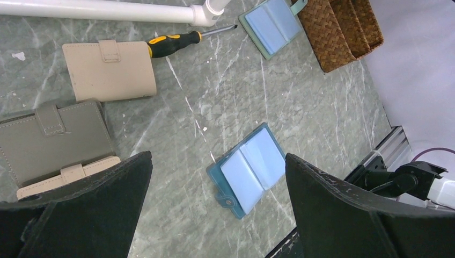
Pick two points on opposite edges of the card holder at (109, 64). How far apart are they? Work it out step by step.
True span ~ 8.1 cm
Opposite edges: (106, 39), (112, 100)
Span in pixels = sqrt((112 - 106)**2 + (100 - 39)**2) = 61 px
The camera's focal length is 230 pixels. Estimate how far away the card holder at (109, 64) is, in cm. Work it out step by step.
Depth = focal length * true span / span in pixels = 230 * 8.1 / 61 = 30.5 cm
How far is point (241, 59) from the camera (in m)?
0.454
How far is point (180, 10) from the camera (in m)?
0.369
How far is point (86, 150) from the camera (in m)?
0.283
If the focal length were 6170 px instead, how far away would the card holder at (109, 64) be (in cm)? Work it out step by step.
Depth = focal length * true span / span in pixels = 6170 * 8.1 / 61 = 819.3 cm
